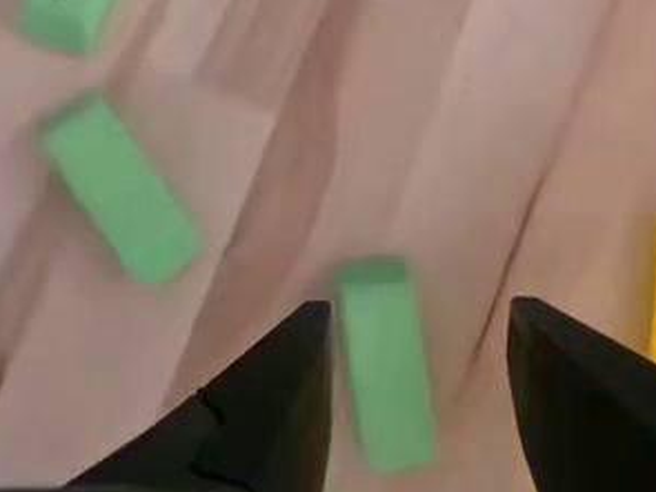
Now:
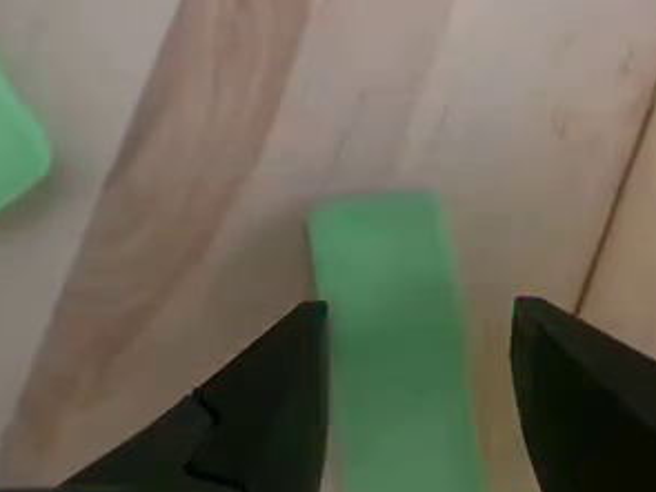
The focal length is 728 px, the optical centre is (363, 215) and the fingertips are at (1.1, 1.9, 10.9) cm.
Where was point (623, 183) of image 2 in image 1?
[513, 253]
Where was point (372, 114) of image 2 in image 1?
[371, 215]
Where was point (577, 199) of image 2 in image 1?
[487, 263]
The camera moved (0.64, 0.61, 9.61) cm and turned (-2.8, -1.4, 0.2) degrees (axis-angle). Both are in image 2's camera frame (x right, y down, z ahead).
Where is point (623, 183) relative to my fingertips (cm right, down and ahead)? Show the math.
Match in image 1: (513, 253)
Lens distortion: small
With the camera's turn undone = (513, 253) rotated by (2.8, 1.4, -0.2) degrees = (532, 217)
Disparity in x = 532 - 623 = -91 px
Pixels from centre = 532 - 363 = 169 px
Depth = (focal length * move right - pixels from centre * move ahead) / disparity = (728 * 0.64 - 169 * 9.61) / (-91) = (465.92 - 1624.09) / (-91) = -1158.17 / (-91) = 12.7 cm
Right of the camera = (x - centre x) * depth / focal length = (623 - 363) * 12.7 / 728 = 4.5 cm
Down from the camera = (y - centre y) * depth / focal length = (183 - 215) * 12.7 / 728 = -0.6 cm
Offset = (right, down, depth) - fingertips = (4.5, -0.6, 12.7) - (1.1, 1.9, 10.9) = (3.4, -2.5, 1.8) cm
Is that point where the fingertips would close? no
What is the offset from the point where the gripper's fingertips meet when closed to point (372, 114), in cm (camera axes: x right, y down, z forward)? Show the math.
Match in image 1: (371, 215)
Lens distortion: small
With the camera's turn undone = (371, 215) rotated by (2.8, 1.4, -0.2) degrees = (389, 179)
Disparity in y = 179 - 114 = 65 px
Pixels from centre = 179 - 215 = -36 px
Depth = (focal length * move down - pixels from centre * move ahead) / disparity = (728 * 0.61 - (-36) * 9.61) / 65 = (444.08 - (-345.96)) / 65 = 790.04 / 65 = 12.2 cm
Right of the camera = (x - centre x) * depth / focal length = (372 - 363) * 12.2 / 728 = 0.2 cm
Down from the camera = (y - centre y) * depth / focal length = (114 - 215) * 12.2 / 728 = -1.7 cm
Offset = (right, down, depth) - fingertips = (0.2, -1.7, 12.2) - (1.1, 1.9, 10.9) = (-0.9, -3.6, 1.3) cm
Is that point where the fingertips would close? no
